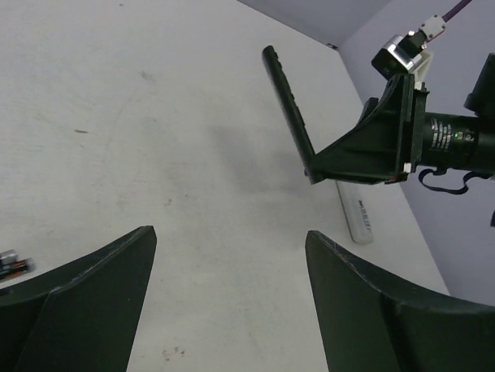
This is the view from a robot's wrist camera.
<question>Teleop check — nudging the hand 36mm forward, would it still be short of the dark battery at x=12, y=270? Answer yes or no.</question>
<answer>no</answer>
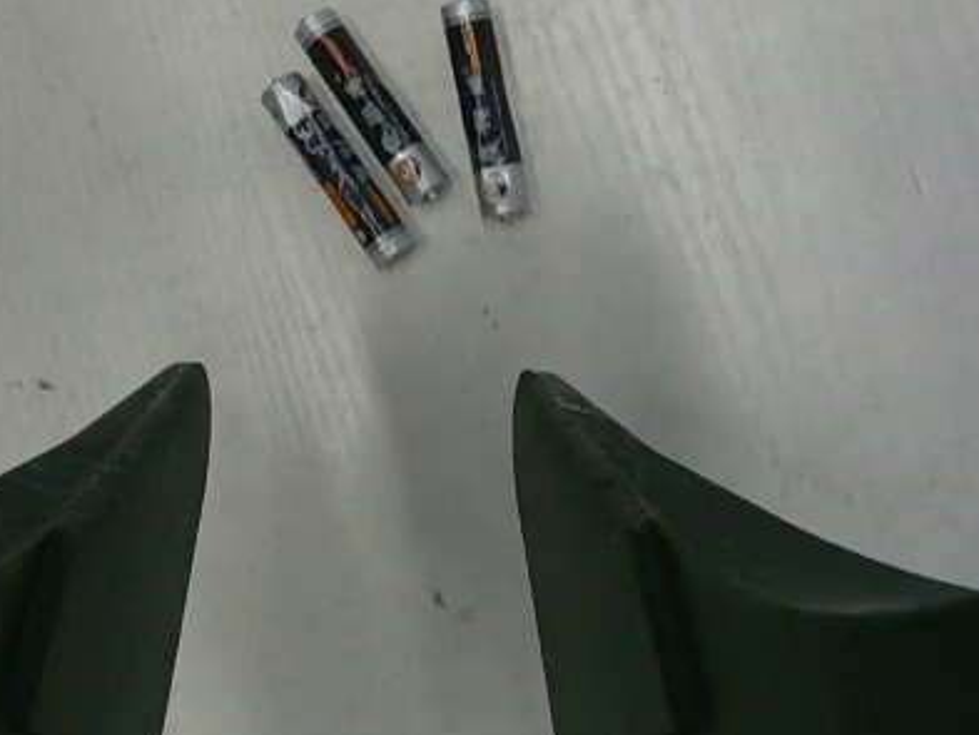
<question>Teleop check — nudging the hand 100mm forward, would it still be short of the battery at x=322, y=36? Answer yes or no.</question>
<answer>no</answer>
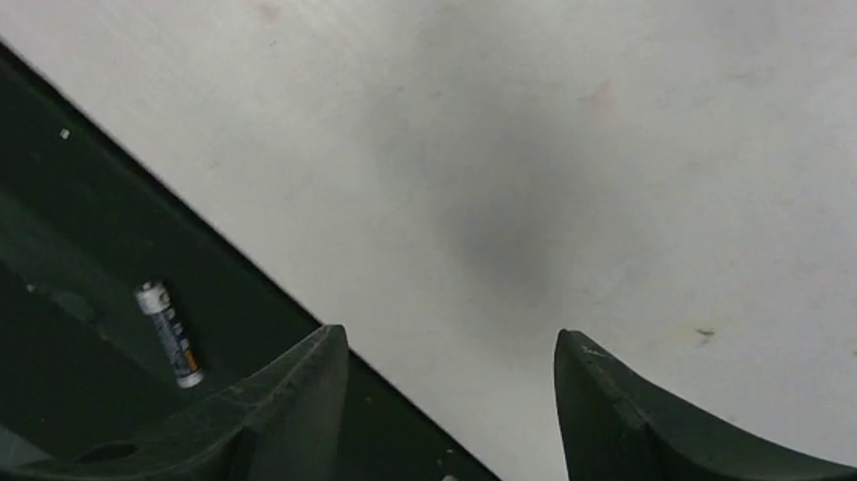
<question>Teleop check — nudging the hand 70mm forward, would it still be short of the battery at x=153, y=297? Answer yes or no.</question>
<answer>no</answer>
